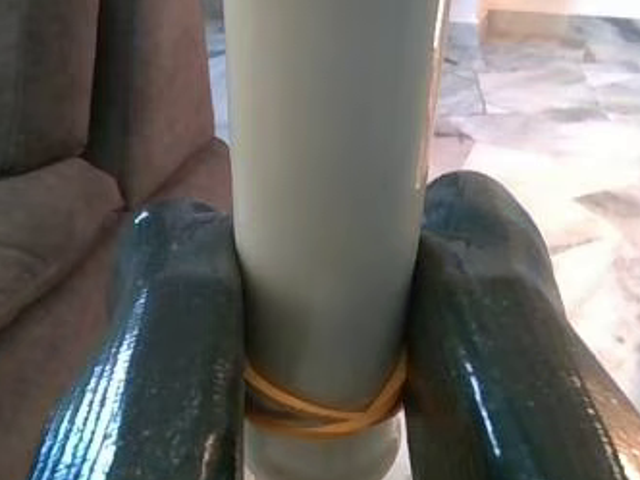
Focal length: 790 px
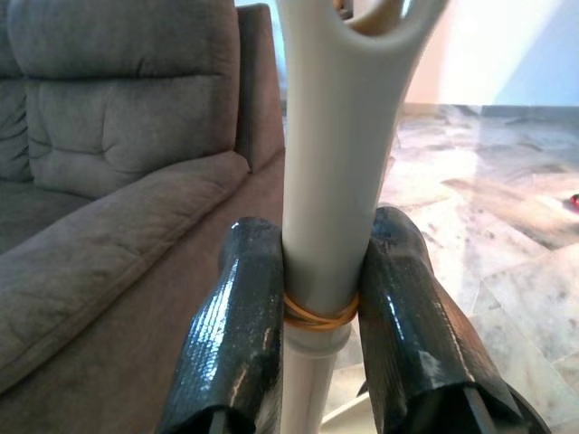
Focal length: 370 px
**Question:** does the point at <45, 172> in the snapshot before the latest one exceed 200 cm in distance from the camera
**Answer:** no

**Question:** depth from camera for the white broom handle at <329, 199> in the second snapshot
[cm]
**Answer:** approximately 7 cm

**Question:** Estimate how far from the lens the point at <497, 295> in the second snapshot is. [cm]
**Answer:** approximately 113 cm

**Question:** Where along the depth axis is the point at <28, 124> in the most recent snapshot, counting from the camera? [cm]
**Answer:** approximately 110 cm

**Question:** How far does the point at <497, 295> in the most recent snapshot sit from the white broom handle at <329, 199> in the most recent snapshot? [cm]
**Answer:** approximately 126 cm

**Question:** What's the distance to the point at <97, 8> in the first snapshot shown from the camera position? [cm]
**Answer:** approximately 74 cm

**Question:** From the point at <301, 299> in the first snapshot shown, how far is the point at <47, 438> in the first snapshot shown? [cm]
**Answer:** approximately 3 cm

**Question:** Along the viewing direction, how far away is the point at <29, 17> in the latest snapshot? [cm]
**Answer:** approximately 95 cm

